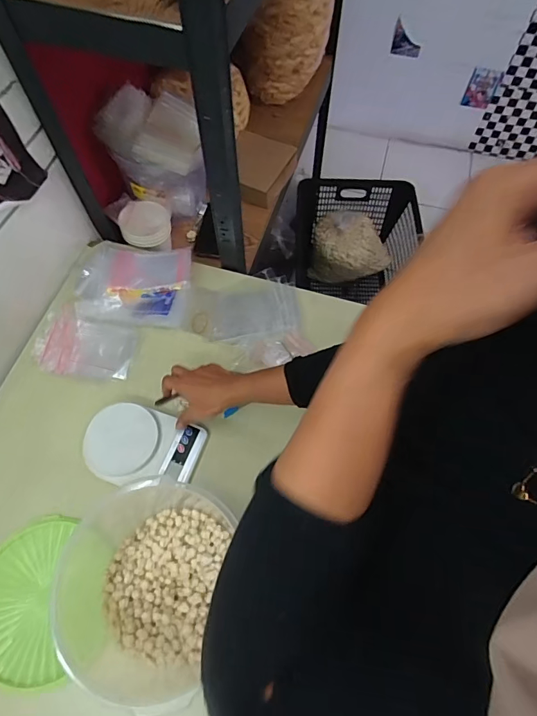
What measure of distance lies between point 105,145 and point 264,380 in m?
0.598

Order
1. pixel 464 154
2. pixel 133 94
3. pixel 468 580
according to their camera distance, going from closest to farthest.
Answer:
pixel 468 580 < pixel 133 94 < pixel 464 154

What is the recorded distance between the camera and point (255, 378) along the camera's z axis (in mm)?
607

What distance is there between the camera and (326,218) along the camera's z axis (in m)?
1.668

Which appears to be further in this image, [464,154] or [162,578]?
[464,154]

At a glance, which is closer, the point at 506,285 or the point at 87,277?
the point at 506,285

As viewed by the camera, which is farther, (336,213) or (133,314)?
(336,213)

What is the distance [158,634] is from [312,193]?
4.997ft

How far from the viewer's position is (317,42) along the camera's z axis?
1.133 metres

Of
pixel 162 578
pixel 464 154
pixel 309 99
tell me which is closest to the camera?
pixel 162 578

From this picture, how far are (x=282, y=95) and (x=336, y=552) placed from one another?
1.295 metres

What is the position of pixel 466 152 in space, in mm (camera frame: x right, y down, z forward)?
(971, -1009, 2068)

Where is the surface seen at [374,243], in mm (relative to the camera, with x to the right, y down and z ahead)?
(392, -425, 1566)

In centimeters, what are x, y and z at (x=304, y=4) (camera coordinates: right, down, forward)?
(8.7, -84.3, 100.8)

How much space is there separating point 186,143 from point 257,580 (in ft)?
2.693

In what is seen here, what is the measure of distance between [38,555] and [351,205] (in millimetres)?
1525

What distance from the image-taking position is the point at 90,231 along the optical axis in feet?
2.795

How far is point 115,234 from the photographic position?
0.886 m

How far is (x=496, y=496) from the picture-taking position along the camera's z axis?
0.250 meters

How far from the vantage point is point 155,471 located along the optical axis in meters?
0.670

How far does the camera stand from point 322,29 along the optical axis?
3.678ft

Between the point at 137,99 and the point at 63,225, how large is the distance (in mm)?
295

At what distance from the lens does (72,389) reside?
74.5 cm
